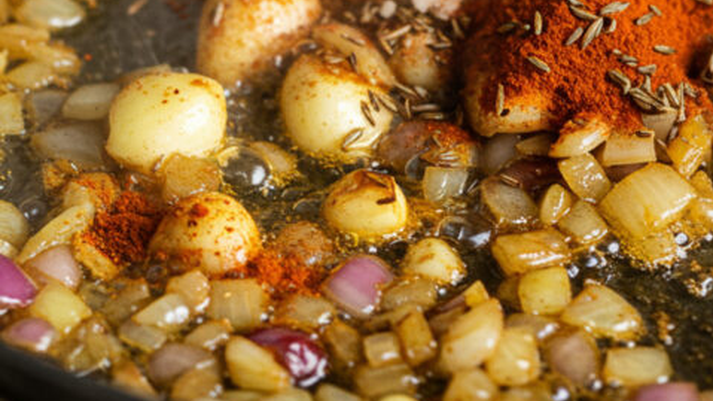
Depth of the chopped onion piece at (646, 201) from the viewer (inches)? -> 18.4
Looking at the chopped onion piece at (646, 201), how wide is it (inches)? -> 0.5
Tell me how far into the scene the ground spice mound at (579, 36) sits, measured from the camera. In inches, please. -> 18.8
